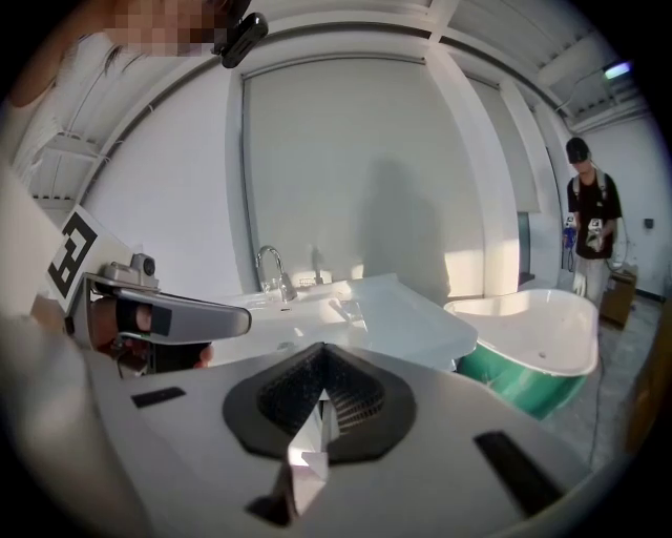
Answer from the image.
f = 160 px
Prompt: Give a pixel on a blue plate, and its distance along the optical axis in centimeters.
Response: The camera can't see the blue plate from here.

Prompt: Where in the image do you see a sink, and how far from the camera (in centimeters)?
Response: (347, 306), 59 centimetres

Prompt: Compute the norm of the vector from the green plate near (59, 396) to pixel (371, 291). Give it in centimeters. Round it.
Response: This photo doesn't show any green plate.

